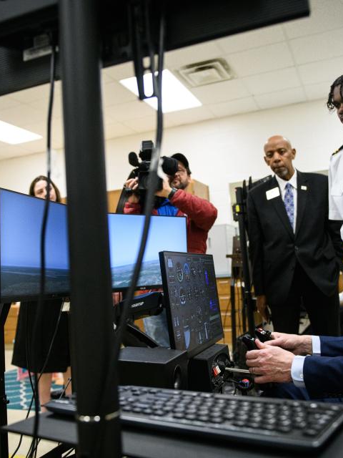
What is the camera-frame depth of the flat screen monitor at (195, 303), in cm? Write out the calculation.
Edge pixels: (179, 252), (193, 355)
Physical span across the view ≈ 28.4 cm
Span in pixels = √((193 - 179)² + (355 - 252)²) = 104 px
Focal length ≈ 430 px
Distance from the camera = focal length × physical span / span in pixels = 430 × 28.4 / 104 = 117.4 cm
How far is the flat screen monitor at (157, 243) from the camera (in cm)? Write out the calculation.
Edge pixels: (109, 250), (187, 250)
Physical span across the view ≈ 28.1 cm
Span in pixels = 187 - 109 = 78 px
Distance from the camera = focal length × physical span / span in pixels = 430 × 28.1 / 78 = 154.9 cm
